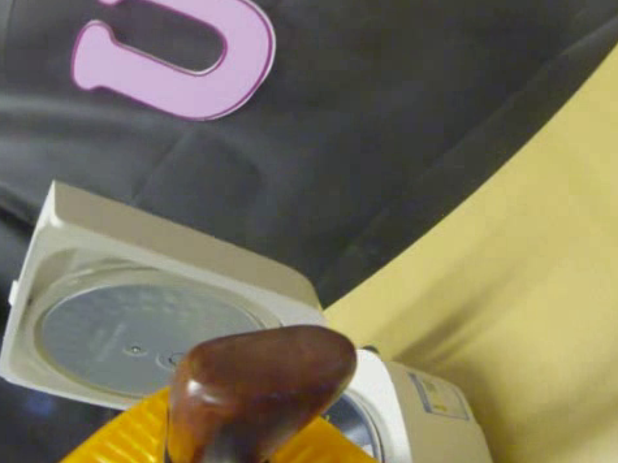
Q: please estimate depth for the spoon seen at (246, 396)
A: It's roughly 6.9 centimetres from the lens.
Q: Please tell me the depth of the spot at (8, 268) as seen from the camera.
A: The camera is 57.1 centimetres from the spot at (8, 268).
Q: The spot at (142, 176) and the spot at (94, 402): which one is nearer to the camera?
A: Should be the spot at (94, 402).
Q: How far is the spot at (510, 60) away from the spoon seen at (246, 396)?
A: Around 56.2 centimetres, point to point.
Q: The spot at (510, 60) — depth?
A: About 46.4 centimetres from the camera.
